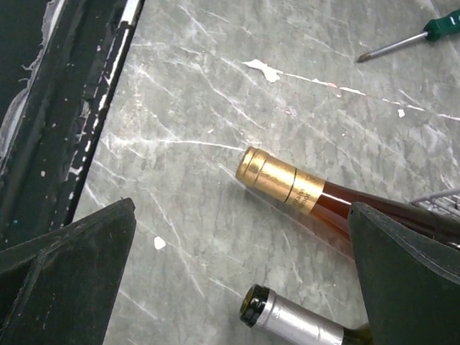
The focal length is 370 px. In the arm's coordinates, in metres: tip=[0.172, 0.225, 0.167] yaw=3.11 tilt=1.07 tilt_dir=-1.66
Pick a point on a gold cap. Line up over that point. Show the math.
Gold cap: pixel (268, 175)
Where the gripper would land: (229, 224)
Error right in the picture ~ 0.027 m
Error up in the picture ~ 0.034 m
Picture right, in the arm's axes = (cos(yaw), sin(yaw)) = (cos(3.11), sin(3.11)) = (-1.000, 0.032)
Picture up, in the arm's axes = (-sin(yaw), cos(yaw)) = (-0.032, -1.000)
Move = error right * picture right + error up * picture up = 0.027 * (-1.000, 0.032) + 0.034 * (-0.032, -1.000) = (-0.028, -0.033) m
New position = tip + move = (0.172, 0.225) + (-0.028, -0.033) = (0.144, 0.192) m
Distance to move = sqrt((-0.028)**2 + (-0.033)**2) = 0.043 m
Already lined up (within 0.02 m)? 0.043 >= 0.02, so no
